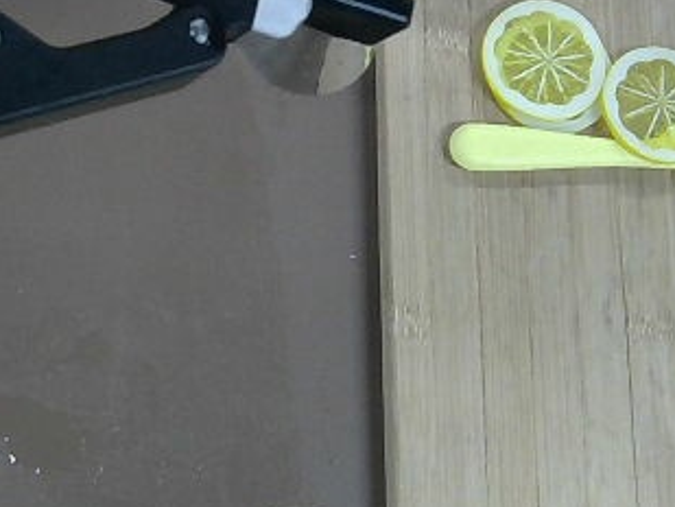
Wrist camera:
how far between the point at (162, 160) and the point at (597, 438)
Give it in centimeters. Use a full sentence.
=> As the crow flies, the point at (162, 160) to the point at (597, 438) is 23 cm.
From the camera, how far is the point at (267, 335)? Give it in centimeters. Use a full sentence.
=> Relative to the camera, the point at (267, 335) sits at a depth of 46 cm.
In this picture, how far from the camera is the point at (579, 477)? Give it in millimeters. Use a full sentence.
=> Measured from the camera, the point at (579, 477) is 464 mm away.
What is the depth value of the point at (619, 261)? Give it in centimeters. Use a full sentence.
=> The point at (619, 261) lies at roughly 48 cm from the camera.
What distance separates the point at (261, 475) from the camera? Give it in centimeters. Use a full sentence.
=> The range from the camera to the point at (261, 475) is 46 cm.
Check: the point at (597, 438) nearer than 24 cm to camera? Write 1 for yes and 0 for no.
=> 0
